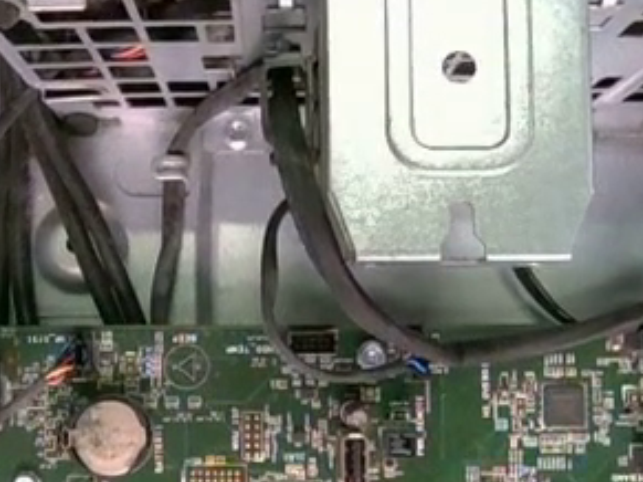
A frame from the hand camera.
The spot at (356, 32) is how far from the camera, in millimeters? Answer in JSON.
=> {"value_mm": 165}
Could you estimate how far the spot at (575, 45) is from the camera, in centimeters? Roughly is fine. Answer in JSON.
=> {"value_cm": 17}
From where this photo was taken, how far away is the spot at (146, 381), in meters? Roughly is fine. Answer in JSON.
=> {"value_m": 0.24}
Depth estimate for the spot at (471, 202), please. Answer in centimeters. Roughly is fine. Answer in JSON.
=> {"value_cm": 16}
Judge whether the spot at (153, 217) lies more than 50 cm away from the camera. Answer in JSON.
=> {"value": false}
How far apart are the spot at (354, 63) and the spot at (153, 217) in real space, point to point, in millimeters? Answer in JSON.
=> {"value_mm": 112}
